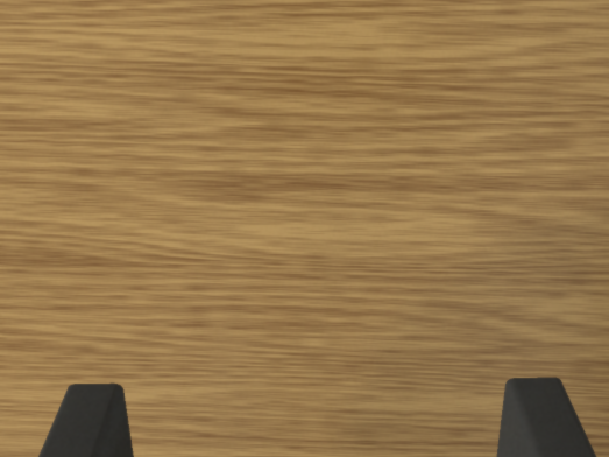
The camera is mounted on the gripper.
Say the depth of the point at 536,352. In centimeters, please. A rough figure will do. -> Maybe 26 centimeters.
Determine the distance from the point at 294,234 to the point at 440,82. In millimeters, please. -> ~63 millimeters
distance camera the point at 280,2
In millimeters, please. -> I'd estimate 214 millimeters.
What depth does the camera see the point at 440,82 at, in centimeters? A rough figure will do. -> The point at 440,82 sits about 22 centimeters away.
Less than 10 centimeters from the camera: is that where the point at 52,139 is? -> No.
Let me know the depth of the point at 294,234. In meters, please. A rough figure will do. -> Roughly 0.24 meters from the viewpoint.
